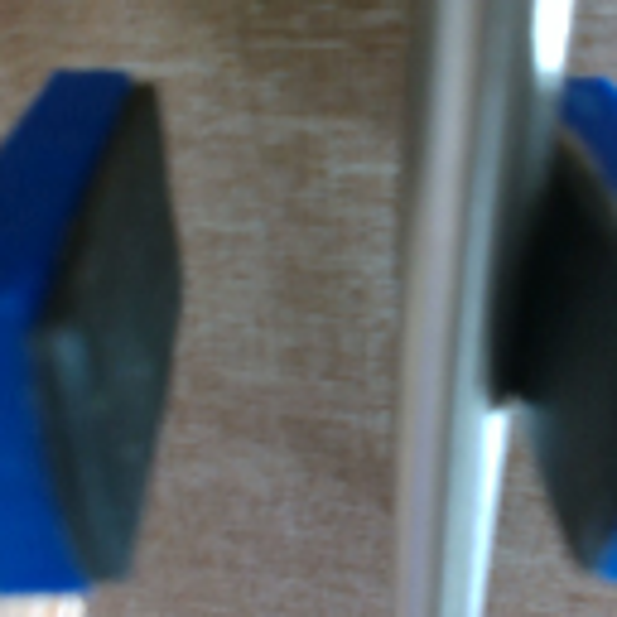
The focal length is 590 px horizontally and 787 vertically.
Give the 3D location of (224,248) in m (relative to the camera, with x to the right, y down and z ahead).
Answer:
(-0.016, -0.008, 0.110)

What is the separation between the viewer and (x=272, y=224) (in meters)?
0.11

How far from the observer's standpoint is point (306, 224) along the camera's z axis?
106mm

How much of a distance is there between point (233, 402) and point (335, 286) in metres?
0.03

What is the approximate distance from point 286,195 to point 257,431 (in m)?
0.04

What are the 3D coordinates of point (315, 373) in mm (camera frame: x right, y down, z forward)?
(1, 10, 116)

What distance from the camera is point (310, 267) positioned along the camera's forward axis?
10.9cm

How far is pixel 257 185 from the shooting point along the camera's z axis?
0.346 ft

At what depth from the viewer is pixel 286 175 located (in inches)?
4.10

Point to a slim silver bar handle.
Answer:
(460, 315)

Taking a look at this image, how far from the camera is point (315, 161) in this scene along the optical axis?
4.04 inches

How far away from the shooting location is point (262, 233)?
10.8 centimetres

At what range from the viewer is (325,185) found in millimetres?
104

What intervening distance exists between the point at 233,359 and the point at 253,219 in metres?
0.02
